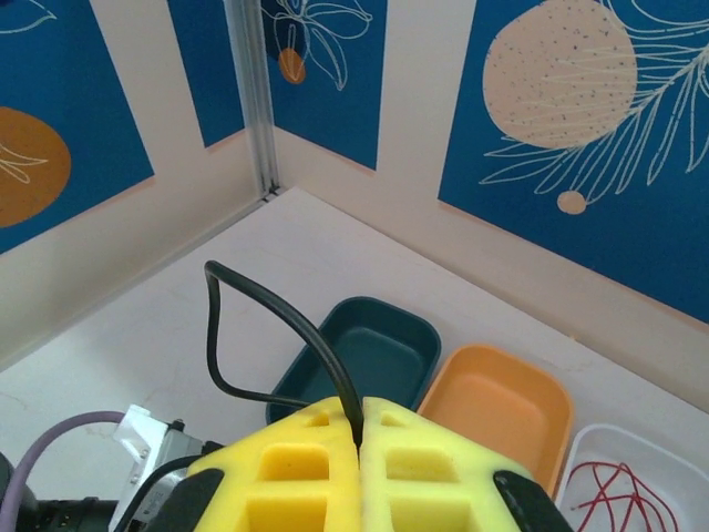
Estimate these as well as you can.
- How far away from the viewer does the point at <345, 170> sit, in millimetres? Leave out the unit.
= 810
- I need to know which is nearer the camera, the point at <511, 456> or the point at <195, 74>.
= point at <511, 456>
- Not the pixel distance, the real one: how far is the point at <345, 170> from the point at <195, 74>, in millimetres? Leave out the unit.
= 298
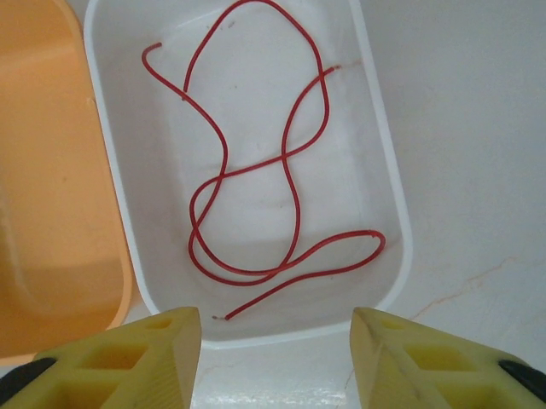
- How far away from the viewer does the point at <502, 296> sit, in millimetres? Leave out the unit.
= 233
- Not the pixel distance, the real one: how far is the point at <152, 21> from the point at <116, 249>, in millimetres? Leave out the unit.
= 176
